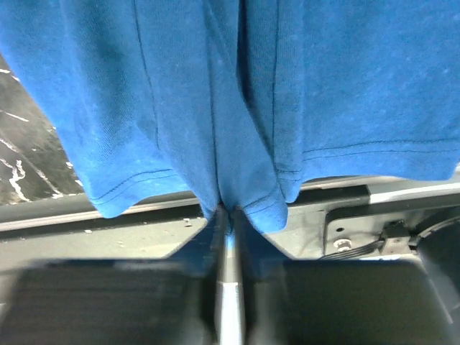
(1) Would a 0.01 metres advance of the TCP along its approach vector fall short of the blue cloth near [233, 100]?
(1) No
(2) Yes
Solution: 2
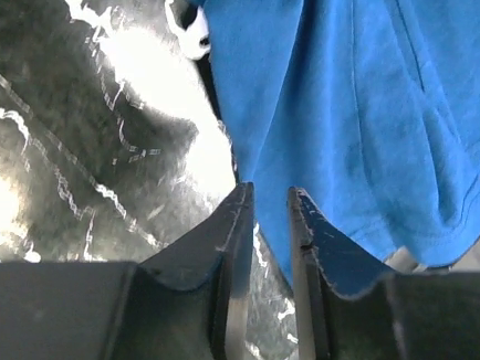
(2) Would a 0.04 metres advance of the TCP along its approach vector fall short of the blue cloth near [379, 70]?
(1) Yes
(2) No
Solution: 1
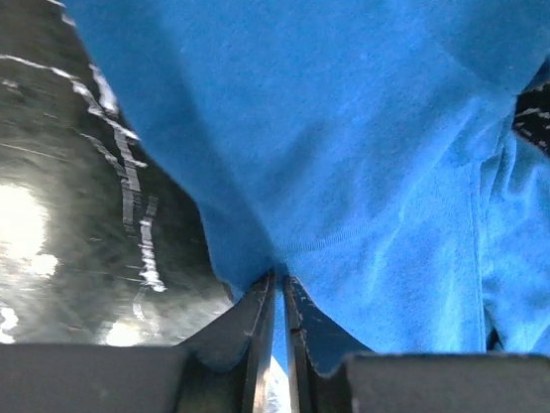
(3) Would a 0.06 metres advance of the TCP along its approach vector fall short of the blue cloth near [331, 124]?
(1) Yes
(2) No
Solution: 2
